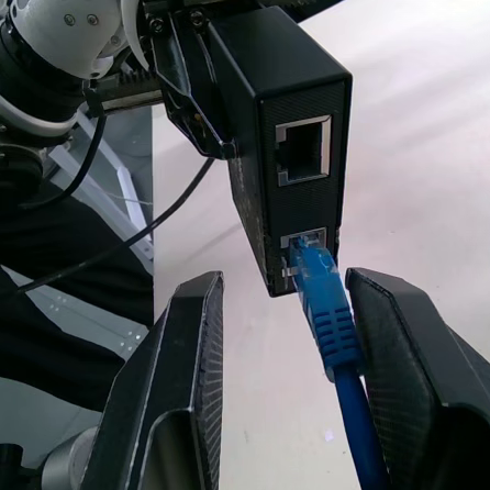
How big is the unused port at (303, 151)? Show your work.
Actual span ≈ 1.2 cm
Opposite edges: (276, 151), (330, 151)
Apparent span = 330 − 276 = 54 px
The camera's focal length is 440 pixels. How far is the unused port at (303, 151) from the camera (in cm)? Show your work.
Distance = focal length × actual span ÷ apparent span = 440 × 1.2 ÷ 54 = 9.8 cm
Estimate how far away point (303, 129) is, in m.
0.09
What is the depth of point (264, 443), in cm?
20.8
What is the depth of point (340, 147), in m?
0.09
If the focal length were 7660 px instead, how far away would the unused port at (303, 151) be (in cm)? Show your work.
Distance = focal length × actual span ÷ apparent span = 7660 × 1.2 ÷ 54 = 170.2 cm
